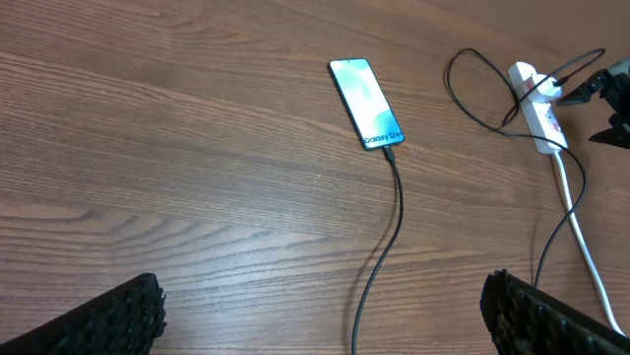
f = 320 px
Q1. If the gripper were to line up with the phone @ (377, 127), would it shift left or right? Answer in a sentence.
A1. The answer is right.

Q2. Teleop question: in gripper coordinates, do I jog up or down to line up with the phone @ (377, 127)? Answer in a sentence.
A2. You'd move down.

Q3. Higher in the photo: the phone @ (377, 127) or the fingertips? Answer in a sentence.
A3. The phone @ (377, 127) is higher in the photo.

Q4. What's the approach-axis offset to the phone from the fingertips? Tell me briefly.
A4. About 39.4 cm along the axis.

